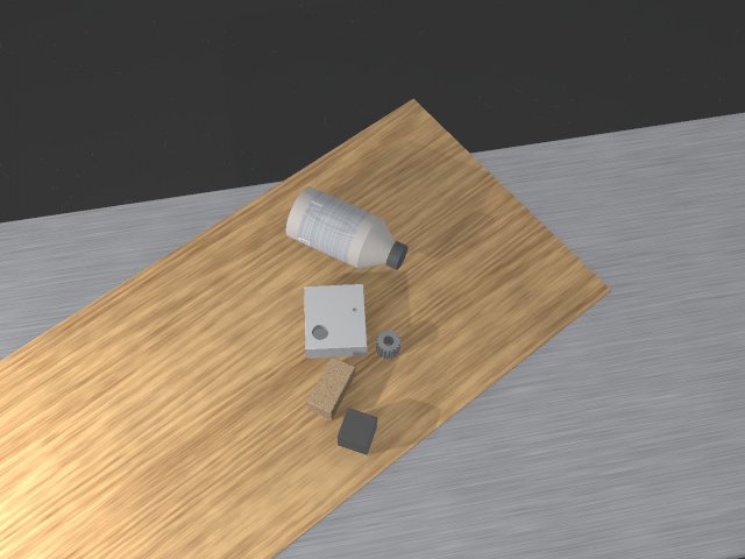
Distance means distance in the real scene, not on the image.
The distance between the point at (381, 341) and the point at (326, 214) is 15.4 cm.
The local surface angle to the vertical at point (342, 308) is 90°.
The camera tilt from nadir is 28°.
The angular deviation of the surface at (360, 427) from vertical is 90°.
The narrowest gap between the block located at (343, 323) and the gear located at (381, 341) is 1.1 cm.
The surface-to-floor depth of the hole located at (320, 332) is 0.9 cm.
